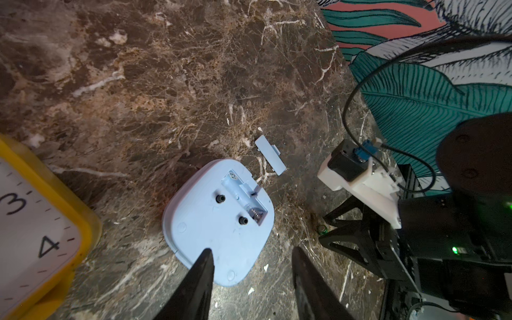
remaining fingertip advance to the yellow clock located at (50, 228)?
1.5 cm
Compute the x-y correction (gripper frame, no approach) needed to point the gripper at the yellow clock located at (50, 228).
Left by 12.0 cm; up by 0.3 cm
